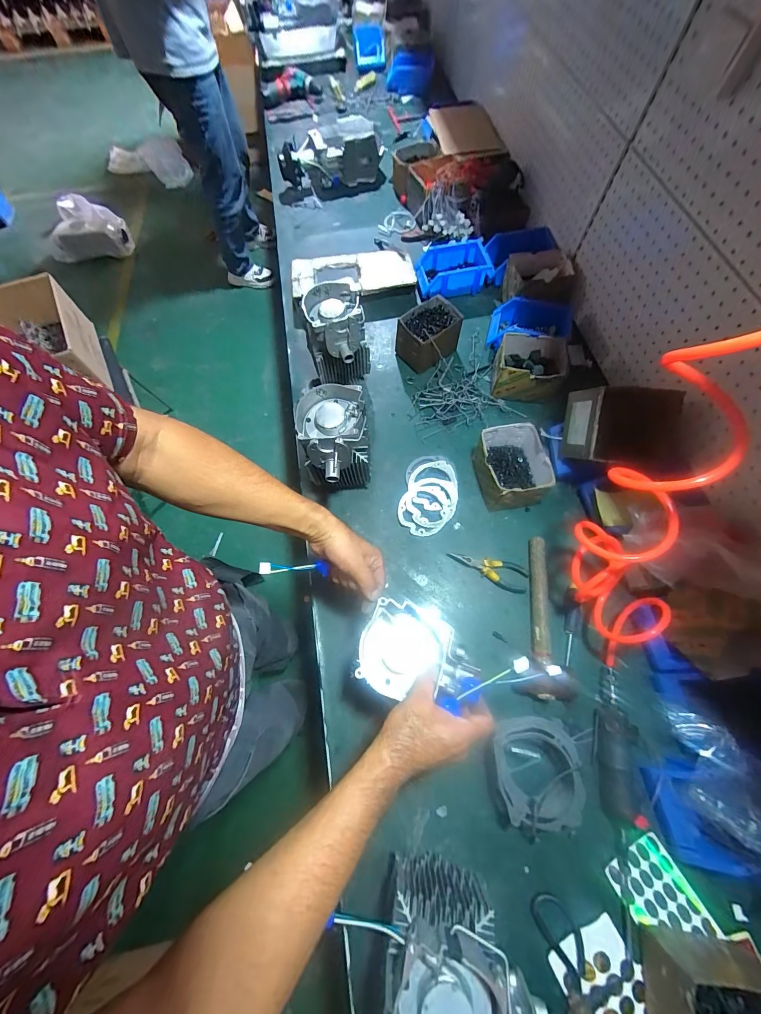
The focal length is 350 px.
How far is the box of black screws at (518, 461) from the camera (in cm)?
73.0
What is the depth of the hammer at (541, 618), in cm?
64.3
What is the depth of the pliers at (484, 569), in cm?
68.3
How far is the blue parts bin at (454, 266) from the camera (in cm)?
99.0
